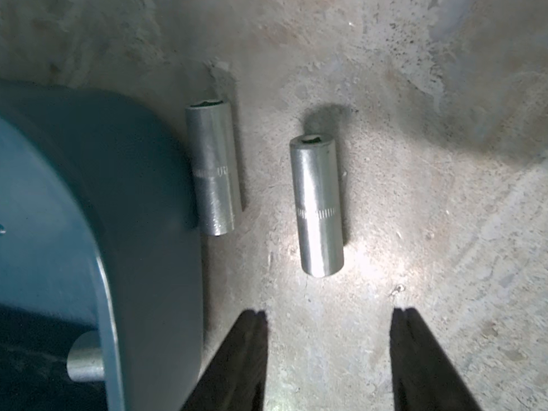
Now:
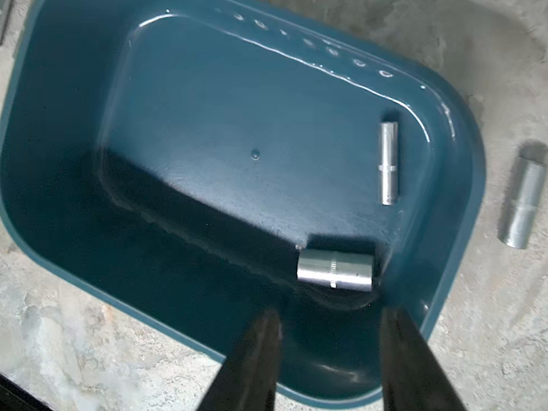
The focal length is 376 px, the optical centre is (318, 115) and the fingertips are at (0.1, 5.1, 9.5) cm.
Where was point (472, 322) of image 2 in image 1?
[320, 369]
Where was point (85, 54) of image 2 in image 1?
out of view
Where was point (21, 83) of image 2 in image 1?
out of view
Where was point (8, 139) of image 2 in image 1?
out of view
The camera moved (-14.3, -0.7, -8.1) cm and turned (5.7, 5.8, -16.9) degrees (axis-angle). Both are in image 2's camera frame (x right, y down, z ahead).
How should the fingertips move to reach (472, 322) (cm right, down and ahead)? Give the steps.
Same point in image 1: (320, 369)
Lens distortion: small
With the camera's turn undone = (320, 369) rotated by (-5.7, -5.8, 16.9) degrees = (194, 414)
Shift in x = 194 - 472 = -278 px
Pixels from centre = 194 - 318 = -124 px
Depth = (focal length * move right - pixels from centre * move ahead) / shift = (376 * (-14.3) - (-124) * (-8.1)) / (-278) = (-5376.8 - 1004.4) / (-278) = -6381.2 / (-278) = 23.0 cm
Right of the camera ≈ 9.3 cm
Down from the camera ≈ 11.8 cm
Offset = (right, down, depth) - fingertips = (9.3, 11.8, 23.0) - (0.1, 5.1, 9.5) = (9.2, 6.7, 13.5) cm
Between the fingers? no
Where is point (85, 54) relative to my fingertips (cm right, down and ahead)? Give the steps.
Same point in image 1: out of view, so can't triangulate
Estimated depth ≈ 23.5 cm
Right of the camera ≈ -14.7 cm
Down from the camera ≈ -3.6 cm
Offset = (right, down, depth) - fingertips = (-14.7, -3.6, 23.5) - (0.1, 5.1, 9.5) = (-14.8, -8.7, 14.0) cm
Between the fingers? no
